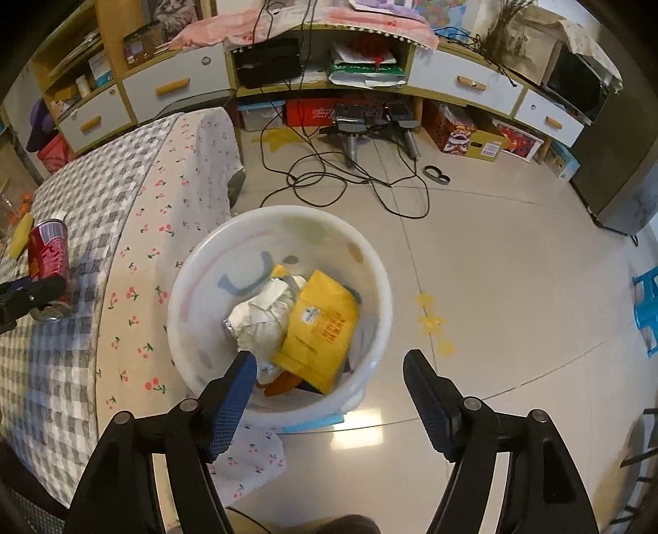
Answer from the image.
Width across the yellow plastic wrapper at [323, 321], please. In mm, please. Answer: About 60 mm.
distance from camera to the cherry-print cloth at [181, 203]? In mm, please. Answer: Depth: 234 mm.
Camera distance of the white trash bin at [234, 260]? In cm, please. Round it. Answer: Estimated at 25 cm.
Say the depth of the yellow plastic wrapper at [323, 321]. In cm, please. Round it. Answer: I'd estimate 23 cm.
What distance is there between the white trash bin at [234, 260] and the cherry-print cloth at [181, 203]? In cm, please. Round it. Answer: I get 9 cm.
